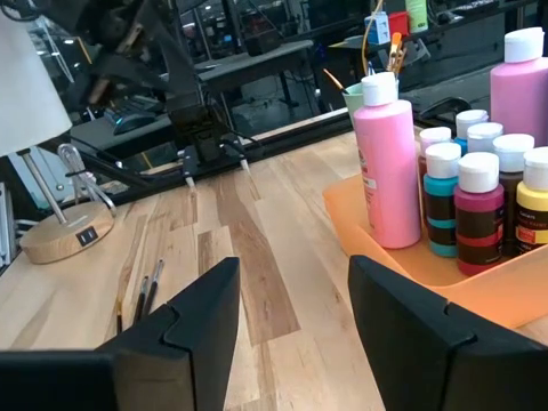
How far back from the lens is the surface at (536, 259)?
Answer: 226 millimeters.
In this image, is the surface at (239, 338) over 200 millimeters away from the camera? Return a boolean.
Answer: True
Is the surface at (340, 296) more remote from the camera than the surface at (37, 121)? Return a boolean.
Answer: False
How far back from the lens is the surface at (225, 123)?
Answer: 685 millimeters.
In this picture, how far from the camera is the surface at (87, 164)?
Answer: 658 millimeters.
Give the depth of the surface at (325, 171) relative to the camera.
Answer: 581 millimeters.
